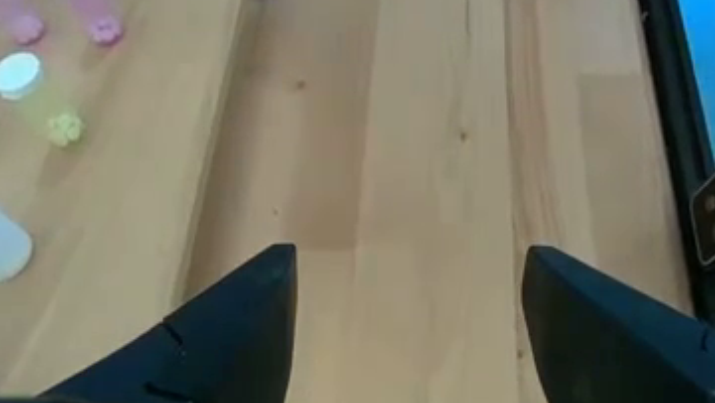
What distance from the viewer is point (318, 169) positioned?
42.3cm

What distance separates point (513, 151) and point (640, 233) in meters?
0.091

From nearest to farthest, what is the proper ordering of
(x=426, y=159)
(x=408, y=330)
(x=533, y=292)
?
(x=533, y=292) → (x=408, y=330) → (x=426, y=159)

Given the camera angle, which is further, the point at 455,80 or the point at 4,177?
the point at 455,80

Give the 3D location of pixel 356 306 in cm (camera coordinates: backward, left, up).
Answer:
(-37.6, 0.1, -6.0)

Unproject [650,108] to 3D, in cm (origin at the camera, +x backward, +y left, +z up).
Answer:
(-42.4, -19.4, 6.2)

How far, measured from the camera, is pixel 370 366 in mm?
359

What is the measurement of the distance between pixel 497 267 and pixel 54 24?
1.137 ft

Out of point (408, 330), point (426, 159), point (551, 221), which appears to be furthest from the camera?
point (426, 159)

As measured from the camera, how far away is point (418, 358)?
359mm

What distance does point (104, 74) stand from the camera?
421mm

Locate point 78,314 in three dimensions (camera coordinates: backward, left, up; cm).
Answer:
(-34.2, 14.8, -6.0)

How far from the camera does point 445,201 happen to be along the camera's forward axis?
1.323 ft

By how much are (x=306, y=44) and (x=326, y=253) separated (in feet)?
0.561

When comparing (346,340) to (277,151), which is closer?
(346,340)

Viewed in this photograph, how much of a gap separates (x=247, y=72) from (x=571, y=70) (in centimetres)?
23.1

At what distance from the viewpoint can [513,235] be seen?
0.388 m

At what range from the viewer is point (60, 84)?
0.421m

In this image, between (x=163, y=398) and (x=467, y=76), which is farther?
(x=467, y=76)

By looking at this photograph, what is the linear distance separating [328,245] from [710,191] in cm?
21.7

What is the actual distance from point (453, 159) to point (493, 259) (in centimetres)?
7.2

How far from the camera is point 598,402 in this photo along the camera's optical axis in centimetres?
8.1

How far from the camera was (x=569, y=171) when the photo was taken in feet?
1.333
